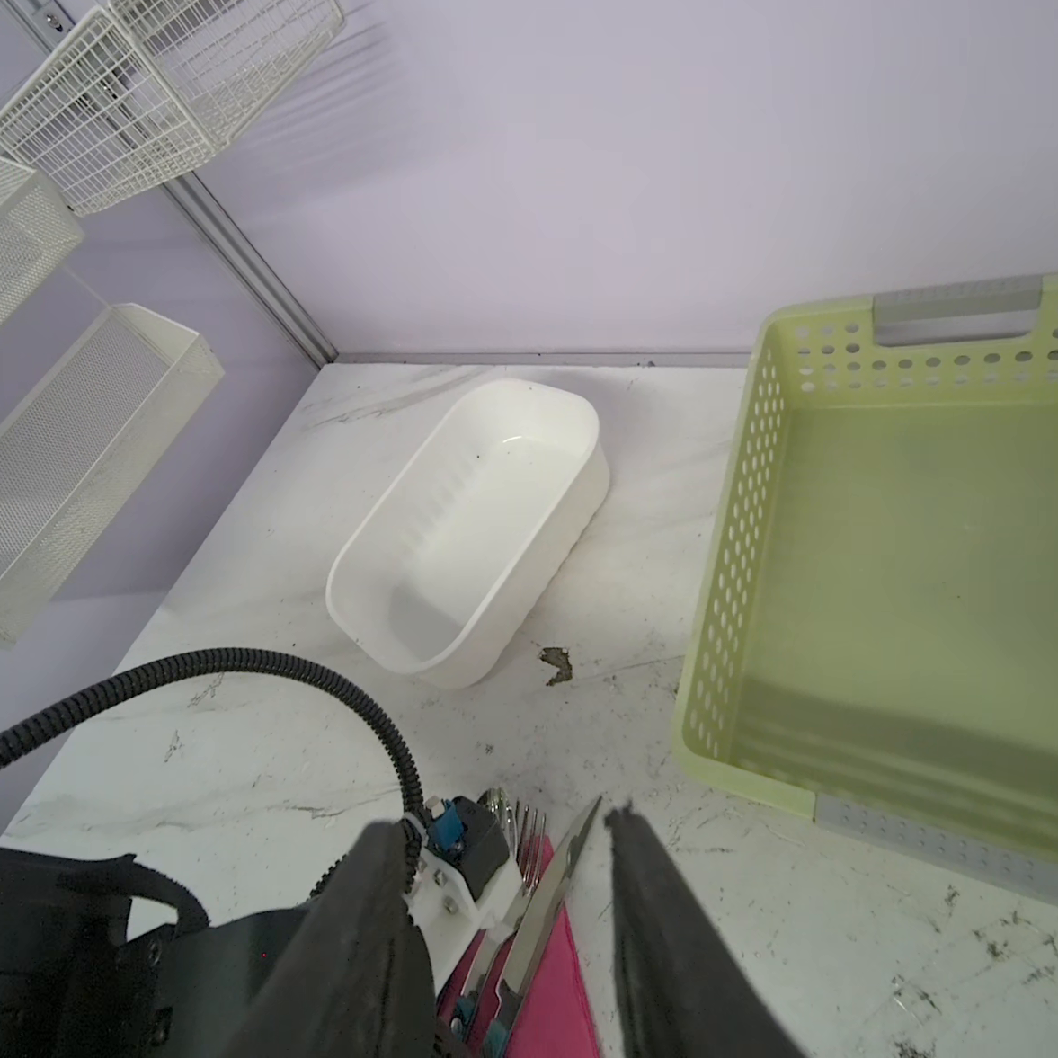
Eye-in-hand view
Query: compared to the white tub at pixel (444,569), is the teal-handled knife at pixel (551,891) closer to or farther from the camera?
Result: closer
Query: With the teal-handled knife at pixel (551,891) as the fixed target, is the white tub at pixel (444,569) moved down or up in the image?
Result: down
